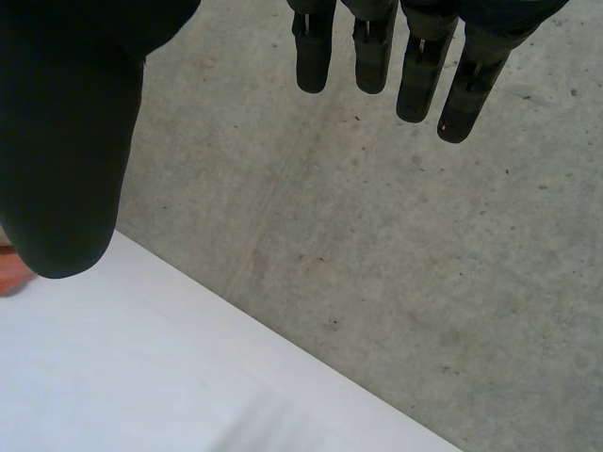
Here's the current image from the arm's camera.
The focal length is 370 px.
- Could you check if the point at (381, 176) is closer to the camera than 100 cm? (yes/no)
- Yes.
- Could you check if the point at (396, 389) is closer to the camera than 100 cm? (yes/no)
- Yes.
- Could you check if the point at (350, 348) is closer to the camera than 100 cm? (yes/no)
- Yes.
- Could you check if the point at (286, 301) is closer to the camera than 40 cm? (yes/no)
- No.
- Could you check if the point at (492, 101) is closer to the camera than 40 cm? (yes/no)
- No.
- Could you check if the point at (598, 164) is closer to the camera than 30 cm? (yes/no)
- No.
